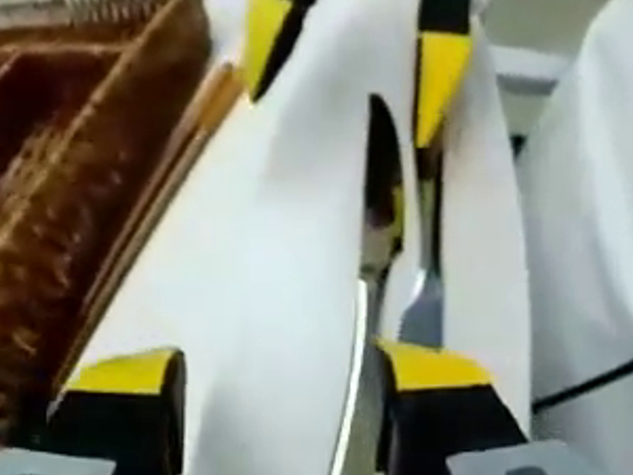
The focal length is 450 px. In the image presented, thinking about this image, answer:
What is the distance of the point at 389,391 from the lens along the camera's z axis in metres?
0.092

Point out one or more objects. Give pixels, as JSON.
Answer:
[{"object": "utensils", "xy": [374, 317]}]

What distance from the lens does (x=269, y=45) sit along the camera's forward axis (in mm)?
169

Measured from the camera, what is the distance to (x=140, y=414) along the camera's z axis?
7.8 cm

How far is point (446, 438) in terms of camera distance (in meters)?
0.075
